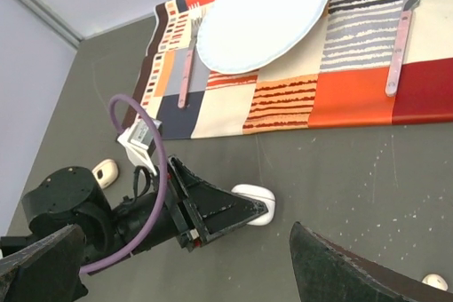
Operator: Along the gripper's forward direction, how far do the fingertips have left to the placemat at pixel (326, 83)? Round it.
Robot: 12 inches
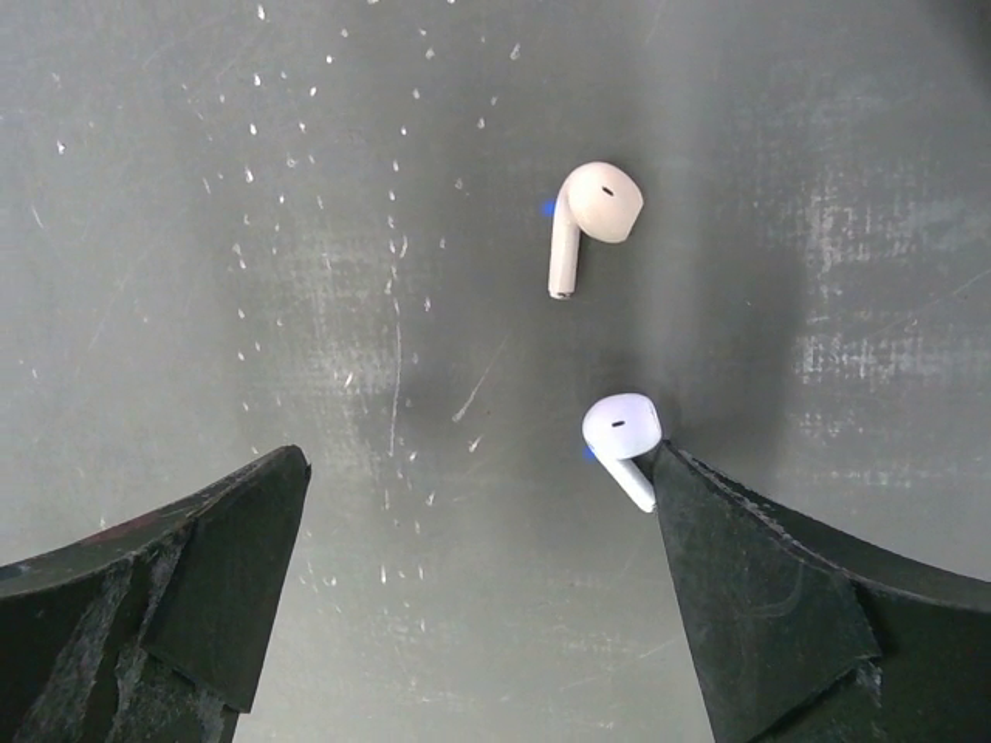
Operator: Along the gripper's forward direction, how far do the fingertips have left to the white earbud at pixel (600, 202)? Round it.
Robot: 1 inch
